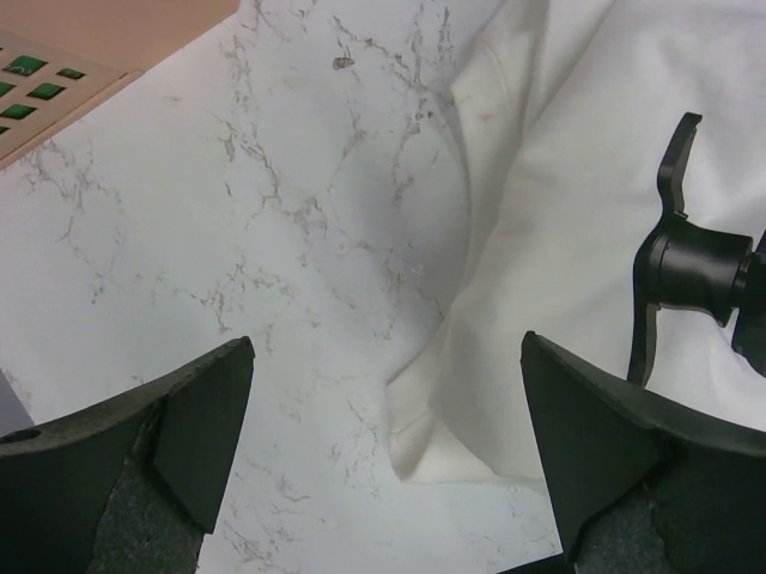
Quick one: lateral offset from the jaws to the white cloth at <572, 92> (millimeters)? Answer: right 76 mm
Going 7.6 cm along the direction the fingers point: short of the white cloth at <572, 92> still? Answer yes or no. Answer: yes
